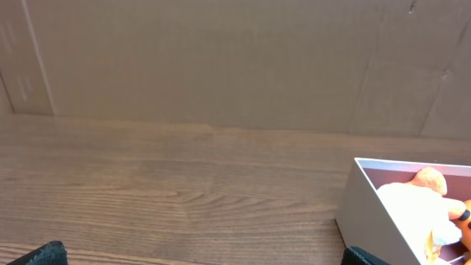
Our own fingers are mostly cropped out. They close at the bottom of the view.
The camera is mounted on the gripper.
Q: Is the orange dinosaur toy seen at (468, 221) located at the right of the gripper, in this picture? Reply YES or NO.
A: YES
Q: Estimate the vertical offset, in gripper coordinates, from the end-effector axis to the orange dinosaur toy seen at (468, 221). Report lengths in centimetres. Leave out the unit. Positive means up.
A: -12
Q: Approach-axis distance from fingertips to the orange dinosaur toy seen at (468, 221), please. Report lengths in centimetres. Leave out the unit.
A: 16
